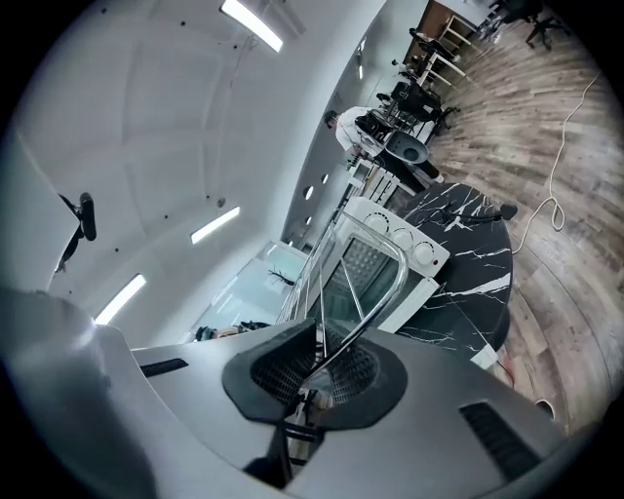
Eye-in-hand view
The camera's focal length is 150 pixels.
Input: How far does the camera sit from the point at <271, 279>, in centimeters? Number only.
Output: 335.0
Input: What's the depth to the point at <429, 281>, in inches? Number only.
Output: 11.6
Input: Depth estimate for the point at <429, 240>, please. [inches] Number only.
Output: 10.4
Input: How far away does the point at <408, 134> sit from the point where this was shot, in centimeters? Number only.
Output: 114.4
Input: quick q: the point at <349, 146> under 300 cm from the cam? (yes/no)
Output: Yes
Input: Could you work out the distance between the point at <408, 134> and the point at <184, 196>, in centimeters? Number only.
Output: 365.1
